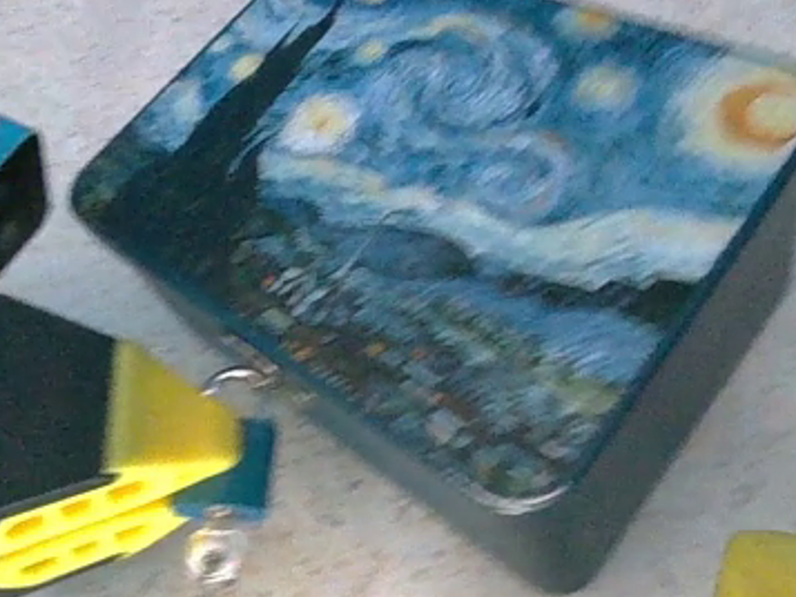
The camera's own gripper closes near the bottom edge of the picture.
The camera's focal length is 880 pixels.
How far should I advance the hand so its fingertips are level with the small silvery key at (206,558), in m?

Approximately 0.125 m.

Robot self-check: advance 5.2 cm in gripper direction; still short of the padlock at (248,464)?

Yes.

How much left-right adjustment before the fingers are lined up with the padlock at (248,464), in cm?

Should be 2.3 cm to the left.

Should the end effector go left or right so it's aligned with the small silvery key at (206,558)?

Left!

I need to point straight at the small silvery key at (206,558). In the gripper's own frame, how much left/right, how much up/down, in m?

It's 0.039 m to the left and 0.125 m down.

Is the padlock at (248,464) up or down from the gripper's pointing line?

In the end effector's frame, the vertical direction toward the padlock at (248,464) is down.

